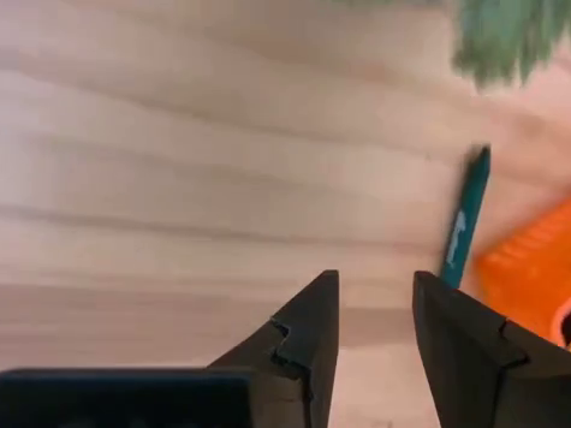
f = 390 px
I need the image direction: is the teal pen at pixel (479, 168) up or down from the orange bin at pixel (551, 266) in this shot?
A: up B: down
A
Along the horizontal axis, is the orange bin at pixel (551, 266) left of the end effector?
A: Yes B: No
B
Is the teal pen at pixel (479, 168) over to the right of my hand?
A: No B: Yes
B
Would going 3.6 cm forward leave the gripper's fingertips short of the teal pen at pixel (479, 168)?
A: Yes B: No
A
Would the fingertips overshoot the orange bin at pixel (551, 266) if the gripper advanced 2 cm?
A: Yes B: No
B
